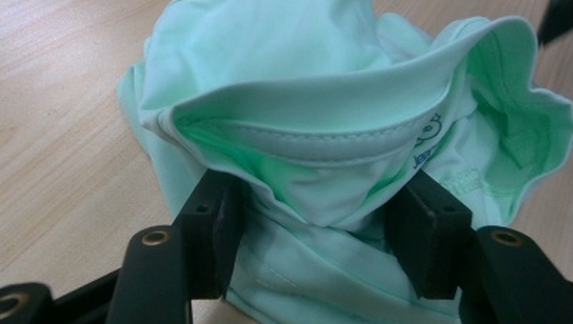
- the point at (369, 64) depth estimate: 8.6 centimetres.
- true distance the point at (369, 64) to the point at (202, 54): 4.8 centimetres.
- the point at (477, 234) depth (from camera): 6.5 centimetres.
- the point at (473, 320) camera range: 6.6 centimetres.
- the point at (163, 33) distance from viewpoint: 9.6 centimetres.
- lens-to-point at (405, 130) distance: 7.5 centimetres.
